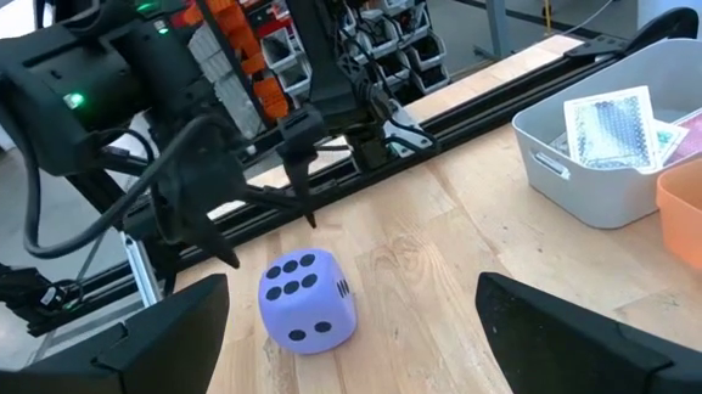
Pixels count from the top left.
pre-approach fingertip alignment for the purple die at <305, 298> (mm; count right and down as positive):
[-18, 133]
